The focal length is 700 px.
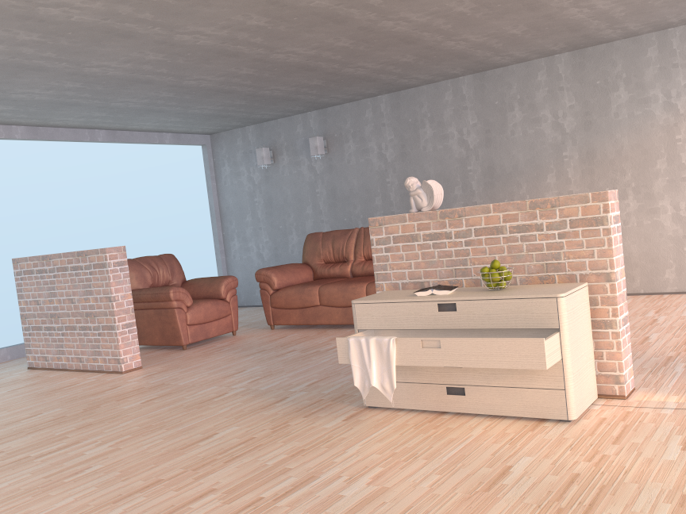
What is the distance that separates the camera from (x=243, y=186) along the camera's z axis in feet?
31.8

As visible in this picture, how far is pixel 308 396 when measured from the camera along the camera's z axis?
435cm

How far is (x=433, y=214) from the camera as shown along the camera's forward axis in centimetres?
406

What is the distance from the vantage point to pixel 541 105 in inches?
287

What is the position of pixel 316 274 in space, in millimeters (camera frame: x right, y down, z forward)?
(-292, 197, 7726)

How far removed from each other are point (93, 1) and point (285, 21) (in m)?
1.33

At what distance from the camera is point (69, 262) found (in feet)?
19.9

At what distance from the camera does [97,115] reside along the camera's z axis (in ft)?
24.7

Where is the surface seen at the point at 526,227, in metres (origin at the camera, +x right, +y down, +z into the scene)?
(0.98, -0.16, 3.75)

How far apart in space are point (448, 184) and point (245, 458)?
17.3 ft

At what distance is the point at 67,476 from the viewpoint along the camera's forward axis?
10.9 ft

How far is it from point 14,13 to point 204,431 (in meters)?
2.65

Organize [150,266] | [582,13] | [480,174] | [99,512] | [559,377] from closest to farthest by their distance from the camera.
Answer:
[99,512] → [559,377] → [582,13] → [150,266] → [480,174]

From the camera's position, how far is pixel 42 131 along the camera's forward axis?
308 inches

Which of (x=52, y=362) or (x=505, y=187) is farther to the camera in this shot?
(x=505, y=187)

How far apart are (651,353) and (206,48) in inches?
150

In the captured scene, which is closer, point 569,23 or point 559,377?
point 559,377

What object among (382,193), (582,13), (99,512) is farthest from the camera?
(382,193)

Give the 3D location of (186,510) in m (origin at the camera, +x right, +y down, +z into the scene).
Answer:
(-0.62, 1.00, 2.74)

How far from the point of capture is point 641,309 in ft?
20.0

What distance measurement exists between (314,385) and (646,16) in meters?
4.20

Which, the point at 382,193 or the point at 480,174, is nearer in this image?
the point at 480,174

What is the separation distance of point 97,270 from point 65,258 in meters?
0.44
